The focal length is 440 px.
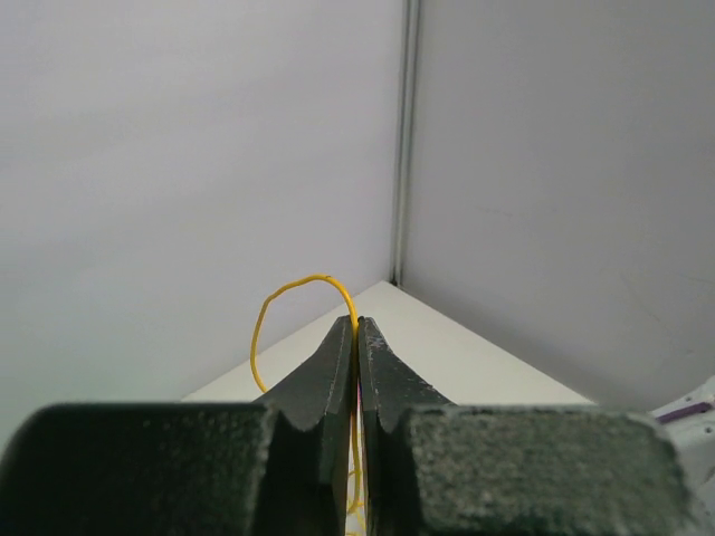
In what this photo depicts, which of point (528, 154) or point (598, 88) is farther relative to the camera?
point (528, 154)

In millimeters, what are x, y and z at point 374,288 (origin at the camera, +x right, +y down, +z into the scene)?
(40, 36, 1165)

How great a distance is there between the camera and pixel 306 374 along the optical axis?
0.094m

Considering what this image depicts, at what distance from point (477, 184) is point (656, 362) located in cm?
47.7

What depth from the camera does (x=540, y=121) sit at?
0.777m

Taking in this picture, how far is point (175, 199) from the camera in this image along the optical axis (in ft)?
2.242

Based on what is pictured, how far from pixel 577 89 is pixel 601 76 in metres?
0.040

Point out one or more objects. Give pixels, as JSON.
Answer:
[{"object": "yellow cable", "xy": [313, 277]}]

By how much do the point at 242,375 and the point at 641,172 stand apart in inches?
32.39

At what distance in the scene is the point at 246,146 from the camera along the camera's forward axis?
73.1 cm

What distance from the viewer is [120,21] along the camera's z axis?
533mm

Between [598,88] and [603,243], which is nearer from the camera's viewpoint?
[598,88]

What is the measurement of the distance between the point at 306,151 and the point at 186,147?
23.7 cm

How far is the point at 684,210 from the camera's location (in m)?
0.675

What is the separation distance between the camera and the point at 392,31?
849mm

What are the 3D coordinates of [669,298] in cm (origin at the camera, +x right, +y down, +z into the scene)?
(53.0, 4.1, 74.2)

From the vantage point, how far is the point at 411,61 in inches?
35.74

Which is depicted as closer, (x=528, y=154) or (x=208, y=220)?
(x=208, y=220)
